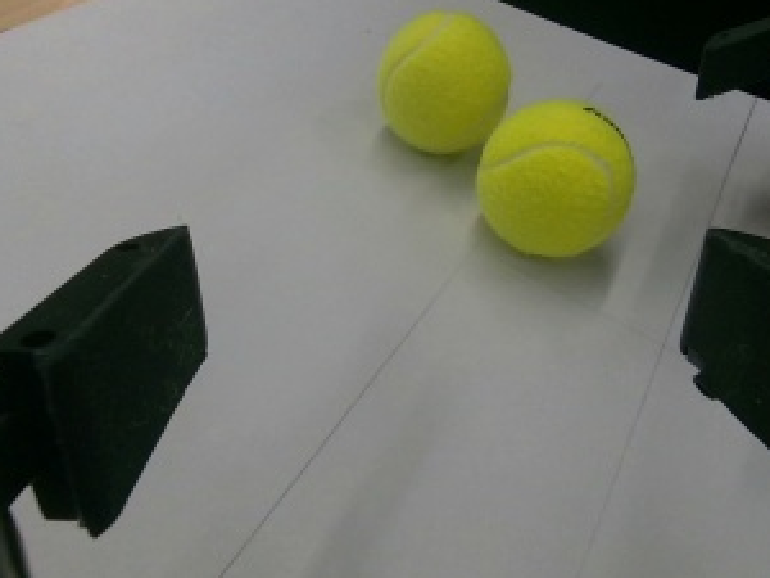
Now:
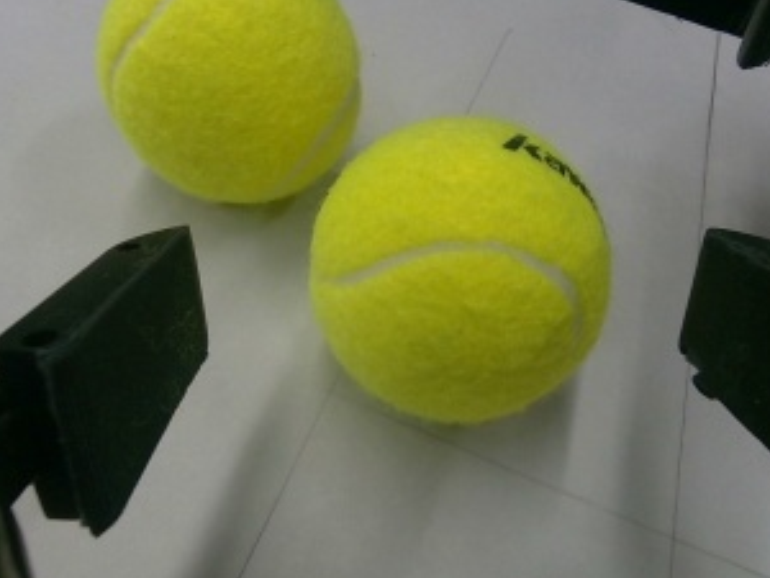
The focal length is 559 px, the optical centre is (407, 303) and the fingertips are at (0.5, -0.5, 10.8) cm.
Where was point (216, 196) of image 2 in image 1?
[425, 142]
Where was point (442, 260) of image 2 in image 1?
[549, 150]
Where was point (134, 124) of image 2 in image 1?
[398, 96]
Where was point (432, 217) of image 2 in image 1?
[546, 132]
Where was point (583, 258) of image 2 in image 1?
[616, 159]
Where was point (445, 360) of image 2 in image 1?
[545, 197]
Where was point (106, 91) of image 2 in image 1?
[382, 83]
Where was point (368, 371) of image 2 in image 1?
[506, 208]
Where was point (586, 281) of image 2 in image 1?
[617, 171]
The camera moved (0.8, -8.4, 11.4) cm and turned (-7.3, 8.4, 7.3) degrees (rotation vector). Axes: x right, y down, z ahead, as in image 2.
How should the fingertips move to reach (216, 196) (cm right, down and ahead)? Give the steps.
Match in image 1: (425, 142)
Lens distortion: small
Without the rotation = (425, 142) rotated by (7.3, -8.4, -7.3) degrees = (315, 64)
Parallax in y = 64 - 196 = -132 px
Pixels from centre = 64 - 303 = -239 px
Depth = (focal length * move down - pixels from centre * move ahead) / parallax = (559 * (-8.4) - (-239) * 11.4) / (-132) = (-4695.6 - (-2724.6)) / (-132) = -1971 / (-132) = 14.9 cm
Right of the camera = (x - centre x) * depth / focal length = (216 - 407) * 14.9 / 559 = -5.1 cm
Down from the camera = (y - centre y) * depth / focal length = (196 - 303) * 14.9 / 559 = -2.9 cm
From the fingertips = (right, down, depth) - fingertips = (-5.1, -2.9, 14.9) - (0.5, -0.5, 10.8) = (-5.6, -2.4, 4.1) cm
Would the fingertips close on that exact spot? no
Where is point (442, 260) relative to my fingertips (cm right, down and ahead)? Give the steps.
Match in image 1: (549, 150)
Lens distortion: small
Without the rotation = (549, 150) rotated by (7.3, -8.4, -7.3) degrees = (443, 63)
Parallax in y = 63 - 260 = -197 px
Pixels from centre = 63 - 303 = -240 px
Depth = (focal length * move down - pixels from centre * move ahead) / parallax = (559 * (-8.4) - (-240) * 11.4) / (-197) = (-4695.6 - (-2736)) / (-197) = -1959.6 / (-197) = 9.9 cm
Right of the camera = (x - centre x) * depth / focal length = (442 - 407) * 9.9 / 559 = 0.6 cm
Down from the camera = (y - centre y) * depth / focal length = (260 - 303) * 9.9 / 559 = -0.8 cm
From the fingertips = (right, down, depth) - fingertips = (0.6, -0.8, 9.9) - (0.5, -0.5, 10.8) = (0.1, -0.3, -0.9) cm
Would the fingertips close on that exact spot? yes
